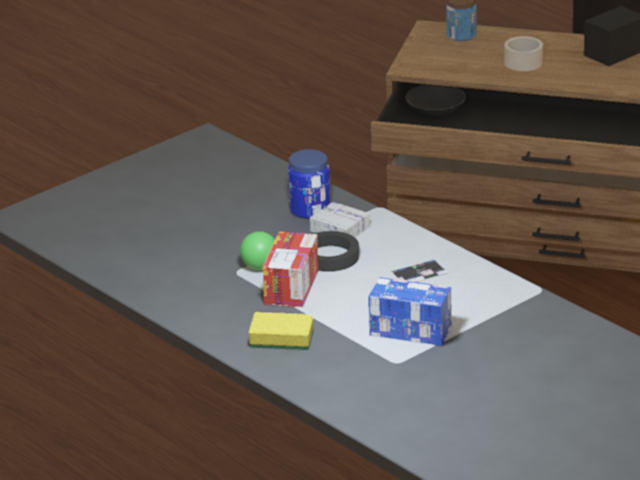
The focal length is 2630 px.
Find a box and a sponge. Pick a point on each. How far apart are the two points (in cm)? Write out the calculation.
Box: pixel (410, 311), depth ≈ 435.6 cm
Sponge: pixel (281, 331), depth ≈ 437.0 cm
Offset across the image ≈ 21.6 cm
Depth offset = 437.0 − 435.6 = 1.4 cm
Distance = √(offset across the image² + depth offset²) = √(21.6² + 1.4²) = 21.6 cm
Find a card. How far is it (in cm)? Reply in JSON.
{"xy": [420, 271], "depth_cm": 458.7}
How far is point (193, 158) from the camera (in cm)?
499.0
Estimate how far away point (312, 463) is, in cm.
565.7
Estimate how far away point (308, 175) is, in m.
4.722
